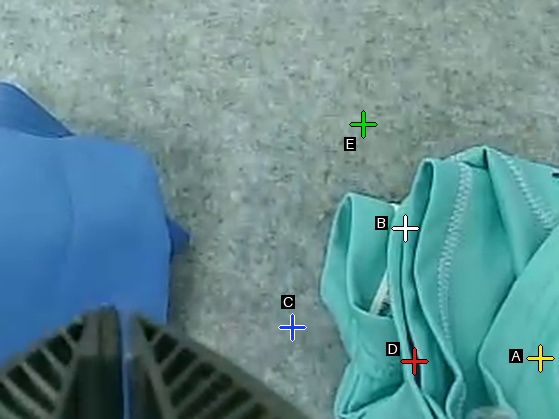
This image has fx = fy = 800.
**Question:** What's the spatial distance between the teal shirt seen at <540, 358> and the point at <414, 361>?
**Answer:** About 4.6 cm.

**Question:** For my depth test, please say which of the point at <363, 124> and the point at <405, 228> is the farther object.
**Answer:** The point at <363, 124>.

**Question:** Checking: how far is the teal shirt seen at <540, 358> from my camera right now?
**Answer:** About 31.4 cm.

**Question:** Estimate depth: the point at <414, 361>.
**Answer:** About 31.1 cm.

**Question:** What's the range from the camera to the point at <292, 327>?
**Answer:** About 34.0 cm.

